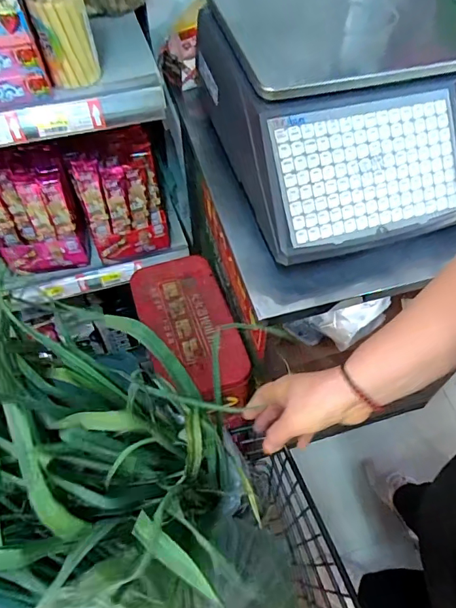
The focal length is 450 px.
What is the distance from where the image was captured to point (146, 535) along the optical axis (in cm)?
32.8

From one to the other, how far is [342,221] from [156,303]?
17.05 inches

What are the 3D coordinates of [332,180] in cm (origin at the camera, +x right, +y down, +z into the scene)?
(13.1, -15.1, 56.4)

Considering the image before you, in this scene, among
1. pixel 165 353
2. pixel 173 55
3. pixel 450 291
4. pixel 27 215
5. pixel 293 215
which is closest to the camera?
pixel 450 291

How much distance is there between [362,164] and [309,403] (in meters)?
0.32

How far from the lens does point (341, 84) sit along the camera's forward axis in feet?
1.81

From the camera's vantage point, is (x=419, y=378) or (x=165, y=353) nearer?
(x=419, y=378)

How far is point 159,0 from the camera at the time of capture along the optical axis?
2.654 ft

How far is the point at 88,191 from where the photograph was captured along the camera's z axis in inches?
32.74

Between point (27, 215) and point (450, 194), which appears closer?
point (450, 194)

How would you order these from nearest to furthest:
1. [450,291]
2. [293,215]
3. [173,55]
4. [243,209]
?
[450,291]
[293,215]
[243,209]
[173,55]

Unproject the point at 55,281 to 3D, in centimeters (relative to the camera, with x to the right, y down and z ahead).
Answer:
(-35.2, -4.2, 95.7)

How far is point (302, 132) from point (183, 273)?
0.44m

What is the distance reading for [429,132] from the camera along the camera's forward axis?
58.5cm

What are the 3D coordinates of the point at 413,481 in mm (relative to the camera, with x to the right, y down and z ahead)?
(475, 454, 1093)

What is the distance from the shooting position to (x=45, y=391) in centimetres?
44.1

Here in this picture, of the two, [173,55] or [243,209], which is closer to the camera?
[243,209]

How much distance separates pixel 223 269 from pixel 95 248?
275 mm

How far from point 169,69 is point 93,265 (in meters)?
0.40

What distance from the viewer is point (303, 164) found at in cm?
55.4

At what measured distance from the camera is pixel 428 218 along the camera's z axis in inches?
23.46

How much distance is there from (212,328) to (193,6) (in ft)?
1.83

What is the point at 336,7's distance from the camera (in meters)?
0.76
